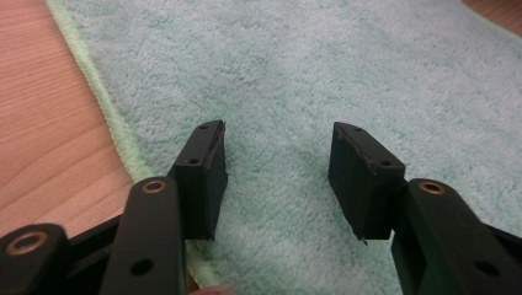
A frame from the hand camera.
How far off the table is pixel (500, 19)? around 0.0 cm
